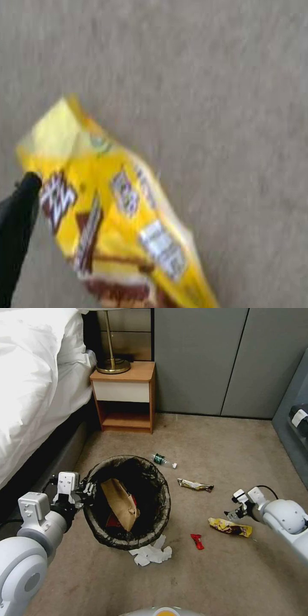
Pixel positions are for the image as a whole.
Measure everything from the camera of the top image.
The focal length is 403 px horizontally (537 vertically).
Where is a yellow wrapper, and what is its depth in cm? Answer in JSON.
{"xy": [139, 271], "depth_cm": 23.7}
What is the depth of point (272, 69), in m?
0.278
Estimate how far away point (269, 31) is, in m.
0.280
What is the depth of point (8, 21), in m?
0.232
